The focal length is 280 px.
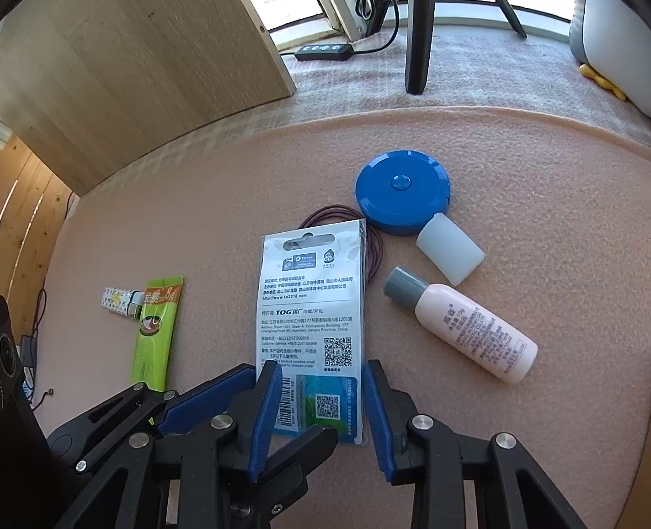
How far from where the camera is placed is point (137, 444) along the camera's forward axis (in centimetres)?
5.6

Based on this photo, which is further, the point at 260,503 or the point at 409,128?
the point at 409,128

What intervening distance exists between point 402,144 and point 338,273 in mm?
95

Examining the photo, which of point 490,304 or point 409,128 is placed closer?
point 490,304

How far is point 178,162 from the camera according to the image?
26.4cm

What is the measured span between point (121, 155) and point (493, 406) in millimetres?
500

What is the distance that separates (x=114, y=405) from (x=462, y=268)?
189mm

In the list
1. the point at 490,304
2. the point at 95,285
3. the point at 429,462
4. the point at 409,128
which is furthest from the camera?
the point at 95,285

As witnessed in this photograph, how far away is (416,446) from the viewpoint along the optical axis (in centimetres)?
6.6

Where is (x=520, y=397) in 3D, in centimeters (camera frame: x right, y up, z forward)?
(8.7, -5.6, 9.3)

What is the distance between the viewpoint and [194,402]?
11.2cm

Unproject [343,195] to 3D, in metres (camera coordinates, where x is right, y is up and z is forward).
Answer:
(0.010, 0.041, 0.164)

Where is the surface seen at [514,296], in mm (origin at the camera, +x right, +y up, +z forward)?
(88, -12, 110)

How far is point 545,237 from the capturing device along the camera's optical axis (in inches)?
4.42

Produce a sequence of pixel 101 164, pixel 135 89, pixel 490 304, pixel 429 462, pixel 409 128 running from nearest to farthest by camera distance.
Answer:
pixel 429 462 → pixel 490 304 → pixel 409 128 → pixel 135 89 → pixel 101 164

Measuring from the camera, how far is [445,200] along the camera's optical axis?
5.01 inches

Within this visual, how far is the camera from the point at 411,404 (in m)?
0.084

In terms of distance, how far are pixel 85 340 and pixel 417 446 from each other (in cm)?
35.5

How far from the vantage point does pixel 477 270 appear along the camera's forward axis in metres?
0.121

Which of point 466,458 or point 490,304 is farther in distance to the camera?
point 490,304

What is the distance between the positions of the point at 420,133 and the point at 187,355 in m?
0.211

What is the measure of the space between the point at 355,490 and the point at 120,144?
1.533ft

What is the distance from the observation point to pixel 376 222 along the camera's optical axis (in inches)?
5.45
